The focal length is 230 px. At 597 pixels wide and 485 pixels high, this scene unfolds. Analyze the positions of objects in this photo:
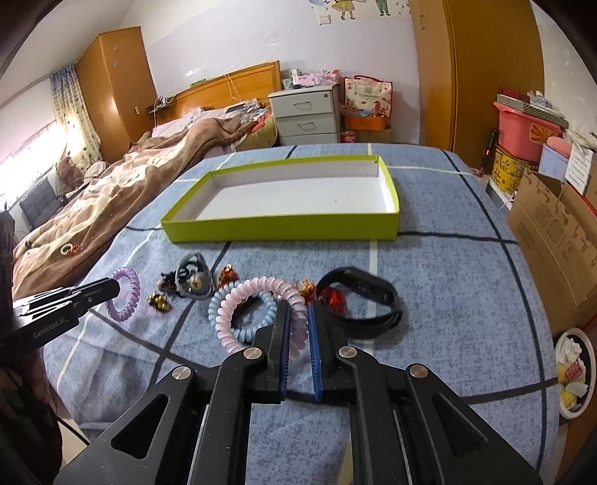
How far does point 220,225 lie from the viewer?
9.22 inches

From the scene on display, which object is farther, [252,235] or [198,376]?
[252,235]

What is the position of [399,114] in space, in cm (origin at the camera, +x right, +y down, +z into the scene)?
(79.1, -105.0, 141.2)

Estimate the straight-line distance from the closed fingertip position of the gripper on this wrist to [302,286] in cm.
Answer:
6.3

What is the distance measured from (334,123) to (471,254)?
1313 millimetres

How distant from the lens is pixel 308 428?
0.108 m

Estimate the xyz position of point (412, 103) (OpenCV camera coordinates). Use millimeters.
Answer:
(874, -1117, 1311)

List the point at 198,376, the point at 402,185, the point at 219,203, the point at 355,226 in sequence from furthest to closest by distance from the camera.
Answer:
the point at 219,203 > the point at 402,185 > the point at 355,226 > the point at 198,376

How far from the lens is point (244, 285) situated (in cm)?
13.3

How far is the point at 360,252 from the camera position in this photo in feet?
0.689

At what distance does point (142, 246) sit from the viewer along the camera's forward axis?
282 millimetres

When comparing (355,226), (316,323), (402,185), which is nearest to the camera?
(316,323)

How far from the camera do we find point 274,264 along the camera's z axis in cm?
21.6

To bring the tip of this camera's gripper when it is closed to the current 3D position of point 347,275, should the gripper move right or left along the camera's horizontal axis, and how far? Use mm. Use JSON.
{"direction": "right", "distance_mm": 39}

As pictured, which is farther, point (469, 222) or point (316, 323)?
point (469, 222)

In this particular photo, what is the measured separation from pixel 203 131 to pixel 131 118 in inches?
62.52

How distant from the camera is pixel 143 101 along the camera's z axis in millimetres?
1599

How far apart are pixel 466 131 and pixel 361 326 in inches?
43.11

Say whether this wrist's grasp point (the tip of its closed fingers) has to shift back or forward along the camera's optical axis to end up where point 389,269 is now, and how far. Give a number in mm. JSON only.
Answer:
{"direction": "forward", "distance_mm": 60}

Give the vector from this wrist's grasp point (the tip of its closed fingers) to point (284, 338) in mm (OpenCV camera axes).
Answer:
(-6, -2, -43)

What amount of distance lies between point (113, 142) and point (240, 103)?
155.0 centimetres

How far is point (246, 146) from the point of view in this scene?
111.2 centimetres

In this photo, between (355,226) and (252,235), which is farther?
(252,235)

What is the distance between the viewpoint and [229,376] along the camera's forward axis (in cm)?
6.3

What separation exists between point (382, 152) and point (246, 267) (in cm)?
32.0

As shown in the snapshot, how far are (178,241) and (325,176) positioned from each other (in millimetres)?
227

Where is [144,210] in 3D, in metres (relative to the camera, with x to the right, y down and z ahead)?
(-0.299, -0.078, 0.374)
